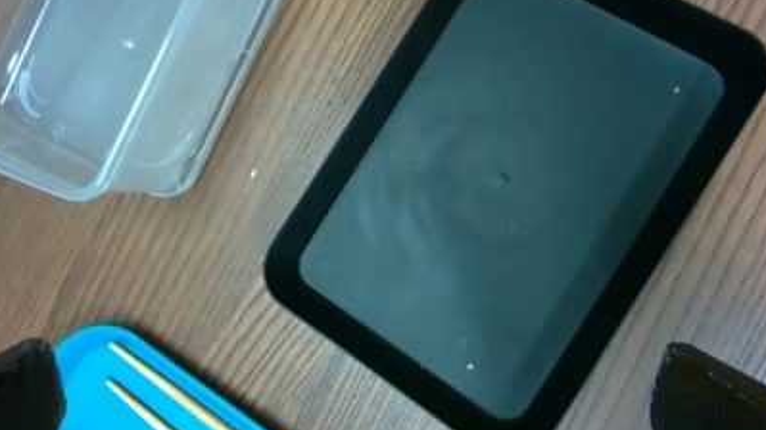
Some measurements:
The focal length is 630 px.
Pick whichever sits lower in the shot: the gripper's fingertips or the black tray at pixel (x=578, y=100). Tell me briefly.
In the shot, the gripper's fingertips appear lower than the black tray at pixel (x=578, y=100).
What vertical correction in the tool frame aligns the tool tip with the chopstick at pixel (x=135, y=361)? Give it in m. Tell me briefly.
You'd move 0.232 m down.
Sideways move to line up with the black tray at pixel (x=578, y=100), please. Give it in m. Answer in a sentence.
The arm's lateral step to align the jaws with the black tray at pixel (x=578, y=100) is 0.137 m right.
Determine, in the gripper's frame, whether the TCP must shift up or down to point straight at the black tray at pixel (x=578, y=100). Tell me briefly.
Move down.
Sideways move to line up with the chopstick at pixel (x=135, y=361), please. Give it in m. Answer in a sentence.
The arm's lateral step to align the jaws with the chopstick at pixel (x=135, y=361) is 0.148 m left.
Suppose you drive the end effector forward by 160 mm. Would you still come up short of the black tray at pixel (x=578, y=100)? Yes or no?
yes
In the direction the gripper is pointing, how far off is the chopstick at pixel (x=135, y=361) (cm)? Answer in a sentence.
For the fingertips to be even with the chopstick at pixel (x=135, y=361), the arm must advance 24.5 cm.
